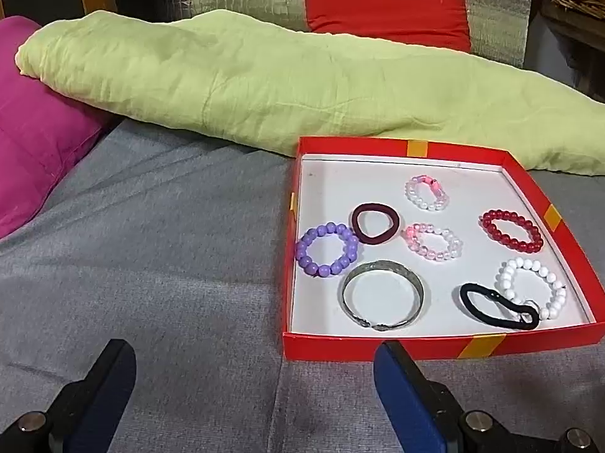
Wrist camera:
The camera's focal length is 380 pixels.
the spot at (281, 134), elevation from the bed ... 1 inch
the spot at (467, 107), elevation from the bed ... 2 inches
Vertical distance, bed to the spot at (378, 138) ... 1 inch
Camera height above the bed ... 9 inches
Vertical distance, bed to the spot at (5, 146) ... 3 inches
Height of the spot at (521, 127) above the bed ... 2 inches
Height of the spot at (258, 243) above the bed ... 0 inches
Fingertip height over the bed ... 4 inches
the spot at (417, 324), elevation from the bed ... 0 inches
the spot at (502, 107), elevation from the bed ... 2 inches
